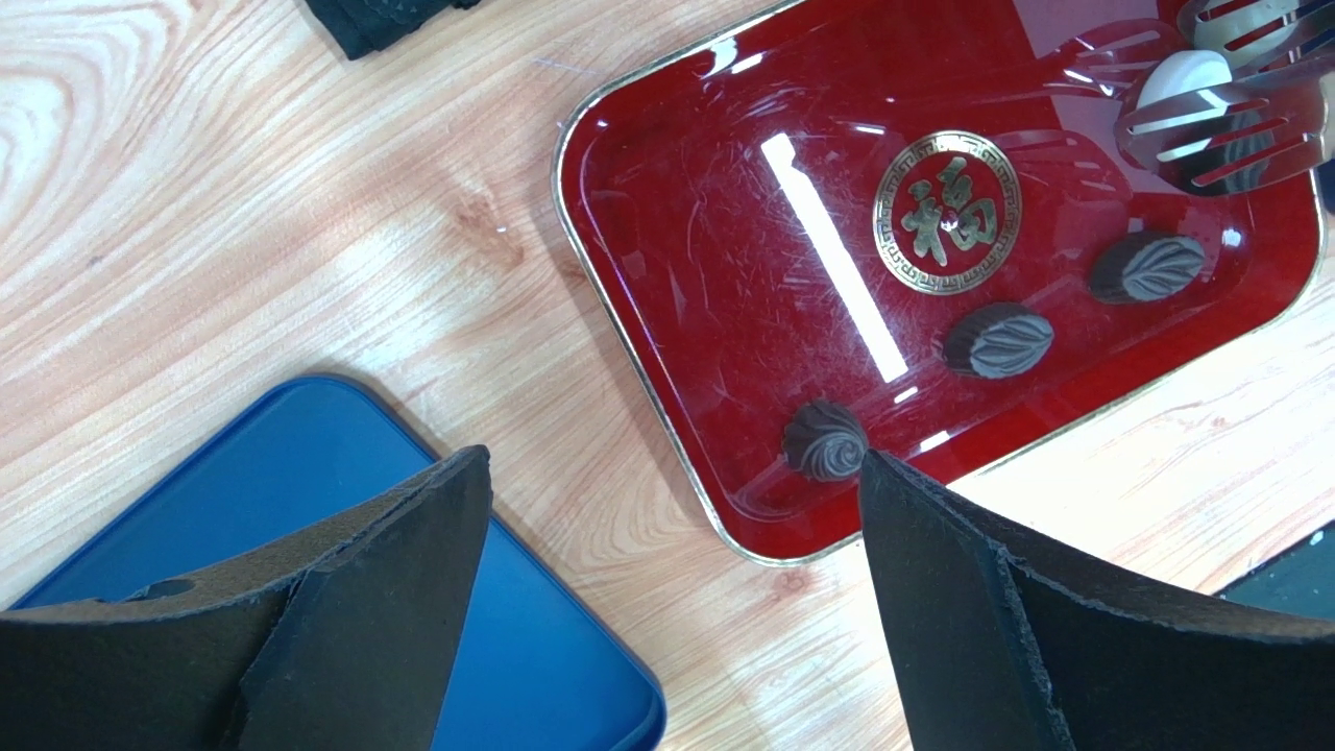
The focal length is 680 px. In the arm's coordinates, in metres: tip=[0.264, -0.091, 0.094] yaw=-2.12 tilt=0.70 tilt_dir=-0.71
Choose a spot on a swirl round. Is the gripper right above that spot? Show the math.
Swirl round: pixel (825, 441)
Where the gripper would land: (645, 396)
Gap right in the picture ≈ 0.061 m
Gap up in the picture ≈ -0.015 m
Picture right, in the arm's axes = (cos(yaw), sin(yaw)) = (cos(-2.12), sin(-2.12)) = (-0.522, -0.853)
Picture up, in the arm's axes = (-sin(yaw), cos(yaw)) = (0.853, -0.522)
Move = gap right × picture right + gap up × picture up = 0.061 × (-0.522, -0.853) + (-0.015) × (0.853, -0.522) = (-0.045, -0.044) m
Goal = tip + move = (0.264, -0.091) + (-0.045, -0.044) = (0.219, -0.135) m
Distance to move = √((-0.045)² + (-0.044)²) = 0.063 m
Lined up (within 0.02 m)? 0.063 ≥ 0.02, so no
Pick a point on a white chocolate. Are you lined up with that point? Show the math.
White chocolate: pixel (1186, 76)
Where the gripper would land: (645, 396)
Gap right in the picture ≈ 0.179 m
Gap up in the picture ≈ 0.105 m
Picture right, in the arm's axes = (cos(yaw), sin(yaw)) = (cos(-2.12), sin(-2.12)) = (-0.522, -0.853)
Picture up, in the arm's axes = (-sin(yaw), cos(yaw)) = (0.853, -0.522)
Move = gap right × picture right + gap up × picture up = 0.179 × (-0.522, -0.853) + 0.105 × (0.853, -0.522) = (-0.004, -0.207) m
Goal = tip + move = (0.264, -0.091) + (-0.004, -0.207) = (0.260, -0.298) m
Distance to move = √((-0.004)² + (-0.207)²) = 0.207 m
Lined up (within 0.02 m)? 0.207 ≥ 0.02, so no
